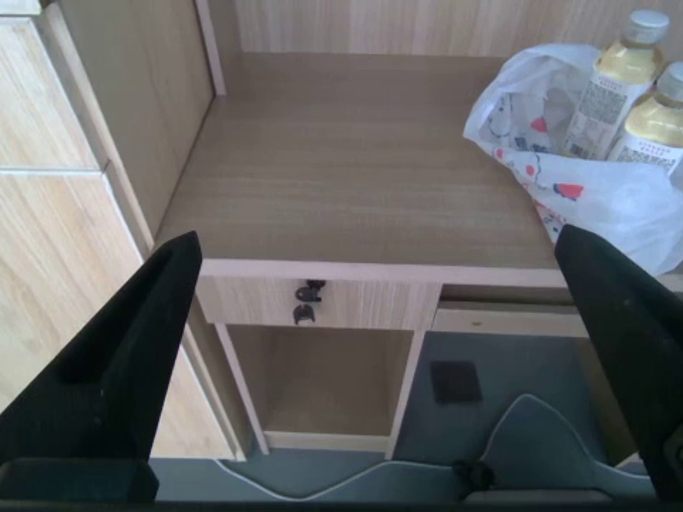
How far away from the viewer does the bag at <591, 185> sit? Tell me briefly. Estimated at 43.3cm.
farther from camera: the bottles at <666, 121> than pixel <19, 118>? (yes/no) yes
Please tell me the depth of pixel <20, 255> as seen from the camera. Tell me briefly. Somewhere near 46.5cm.
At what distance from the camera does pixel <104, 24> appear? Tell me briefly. About 37.0cm from the camera.
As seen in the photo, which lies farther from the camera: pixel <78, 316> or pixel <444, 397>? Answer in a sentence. Pixel <444, 397> lies farther out.
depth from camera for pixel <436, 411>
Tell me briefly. 105.5cm.
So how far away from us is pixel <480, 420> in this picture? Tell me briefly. 104.6cm from the camera.
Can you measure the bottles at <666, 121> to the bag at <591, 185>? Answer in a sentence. The distance is about 8.3cm.
